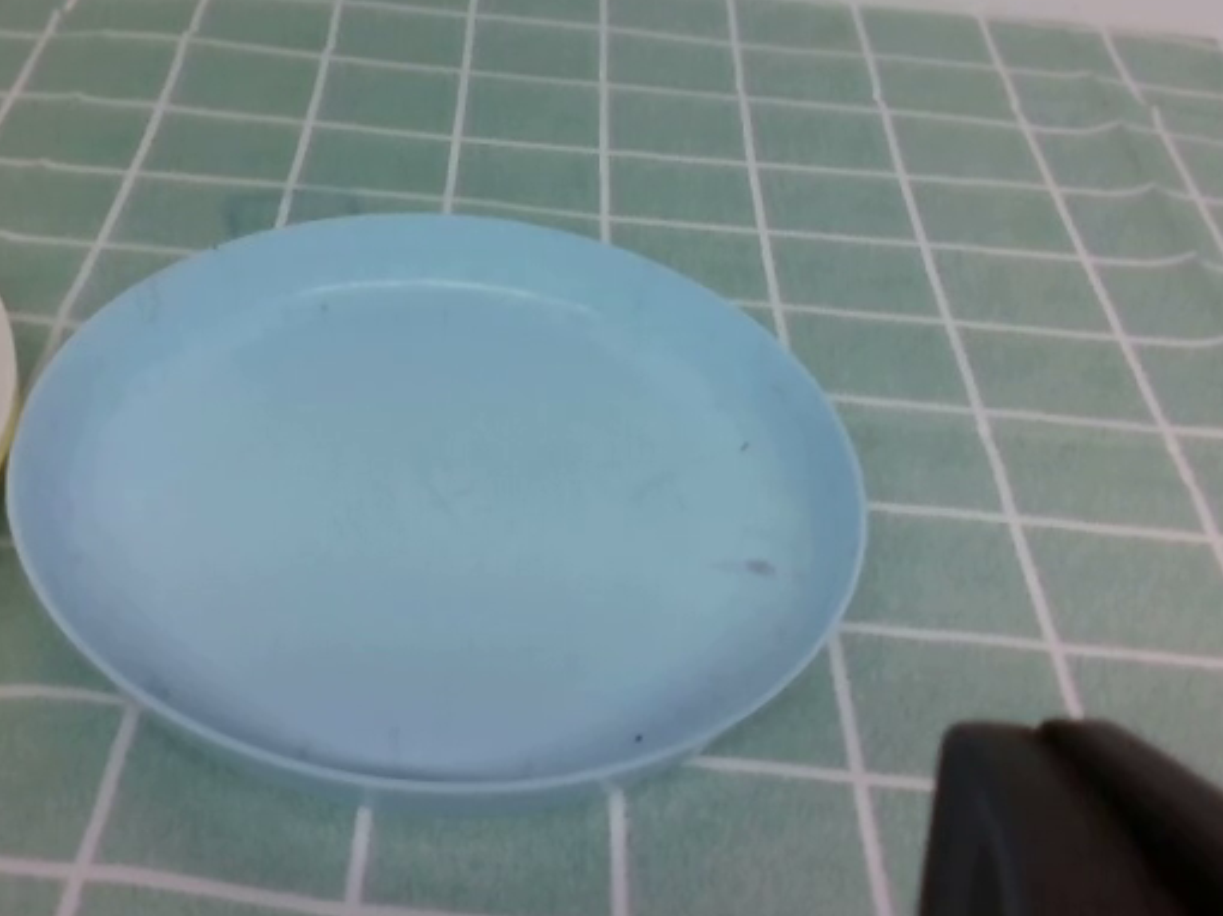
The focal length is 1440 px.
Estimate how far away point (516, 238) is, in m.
0.406
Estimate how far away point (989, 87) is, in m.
0.542
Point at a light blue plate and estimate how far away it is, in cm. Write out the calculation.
Location: (440, 511)
Endpoints: (18, 435), (853, 587)
Apparent size = √((853 - 18)² + (587 - 435)²) = 849 px
Real size ≈ 18.6 cm
Depth = focal length × real size / apparent size = 1440 × 18.6 / 849 = 31.5 cm
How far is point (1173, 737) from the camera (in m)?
0.309
